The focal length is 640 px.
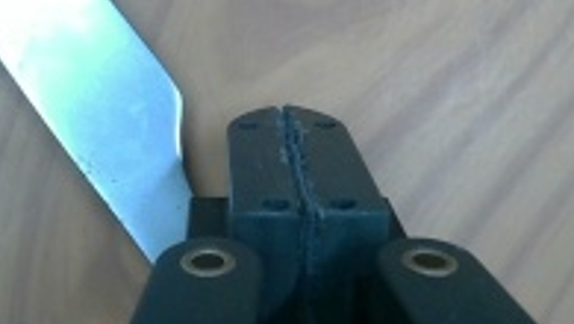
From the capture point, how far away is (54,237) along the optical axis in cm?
10.6

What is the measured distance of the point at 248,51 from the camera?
11.3cm

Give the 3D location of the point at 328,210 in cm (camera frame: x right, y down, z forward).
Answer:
(0.5, 0.6, 7.8)

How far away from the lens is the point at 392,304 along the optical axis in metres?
0.069

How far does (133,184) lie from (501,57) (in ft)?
0.229

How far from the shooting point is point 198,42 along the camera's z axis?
11.2 centimetres

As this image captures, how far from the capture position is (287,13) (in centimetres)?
11.5

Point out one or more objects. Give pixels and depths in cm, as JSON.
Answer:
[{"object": "blade", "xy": [54, 25], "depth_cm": 10.7}]

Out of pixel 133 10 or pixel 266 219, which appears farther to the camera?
pixel 133 10

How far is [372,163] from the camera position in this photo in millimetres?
115

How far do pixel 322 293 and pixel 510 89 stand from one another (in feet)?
0.202

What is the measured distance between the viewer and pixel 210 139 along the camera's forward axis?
0.364ft

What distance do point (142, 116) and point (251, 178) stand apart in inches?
1.28

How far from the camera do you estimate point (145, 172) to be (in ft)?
0.350

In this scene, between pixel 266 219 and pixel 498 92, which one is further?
pixel 498 92

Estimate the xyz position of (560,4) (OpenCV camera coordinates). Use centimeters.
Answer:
(5.0, -2.9, 12.2)
